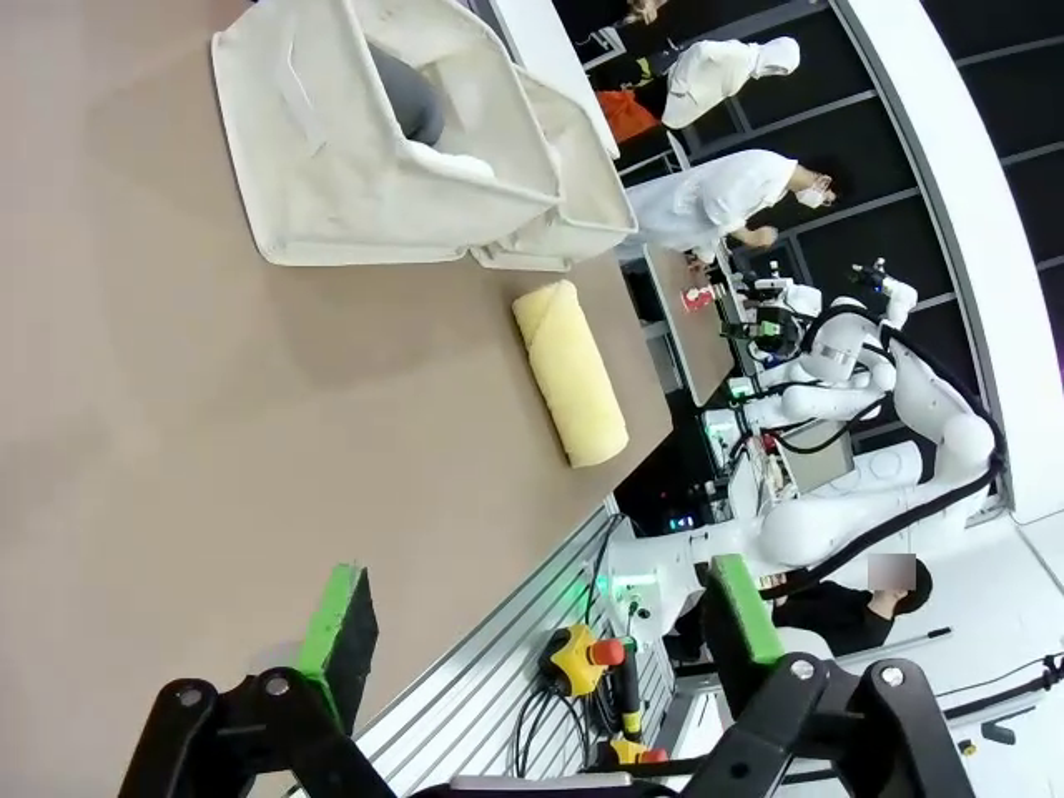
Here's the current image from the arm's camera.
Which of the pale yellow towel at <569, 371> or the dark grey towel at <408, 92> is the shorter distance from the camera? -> The dark grey towel.
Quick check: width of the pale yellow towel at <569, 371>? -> Probably around 80 millimeters.
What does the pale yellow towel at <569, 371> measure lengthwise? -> About 210 millimeters.
